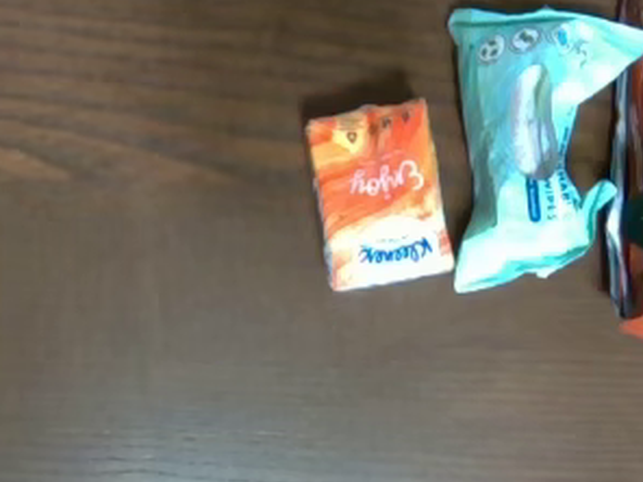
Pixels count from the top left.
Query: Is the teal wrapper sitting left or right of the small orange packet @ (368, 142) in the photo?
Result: right
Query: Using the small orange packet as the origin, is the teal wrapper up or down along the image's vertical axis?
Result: up
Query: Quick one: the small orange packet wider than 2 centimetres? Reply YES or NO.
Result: YES
